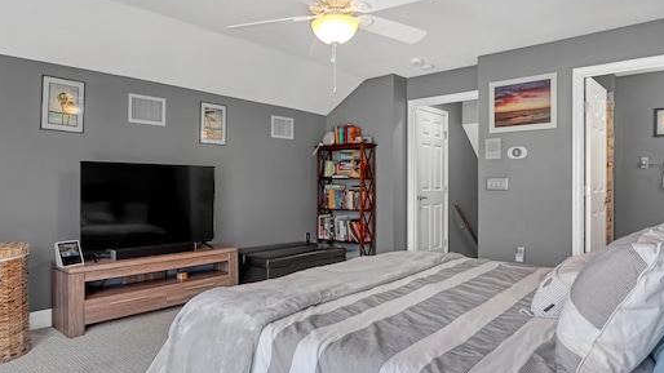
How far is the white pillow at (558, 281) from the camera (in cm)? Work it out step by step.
Edge pixels: (574, 256), (539, 317)
Physical size ≈ 27.5 cm
Apparent size = √((574 − 539)² + (317 − 256)²) = 70 px
Focal length ≈ 430 px
Distance from the camera = focal length × physical size / apparent size = 430 × 27.5 / 70 = 168.9 cm
